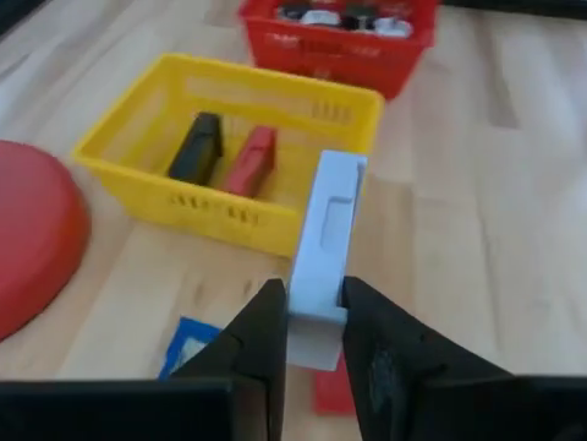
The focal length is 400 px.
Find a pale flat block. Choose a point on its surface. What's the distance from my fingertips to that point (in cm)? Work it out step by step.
Where the fingertips would meet: pixel (317, 293), depth ≈ 11.0 cm
Pale flat block: pixel (322, 250), depth ≈ 11.0 cm
Ahead = object depth - fingertip depth = 11.0 - 11.0 = 0.0 cm
Right of the fingertips ≈ 0.1 cm
Down from the fingertips ≈ -1.2 cm
Distance = √(ahead² + right² + down²) = √(0.0² + 0.1² + (-1.2)²) = 1.2 cm
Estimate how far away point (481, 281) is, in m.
0.233
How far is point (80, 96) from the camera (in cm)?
33.5
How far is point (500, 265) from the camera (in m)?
0.240
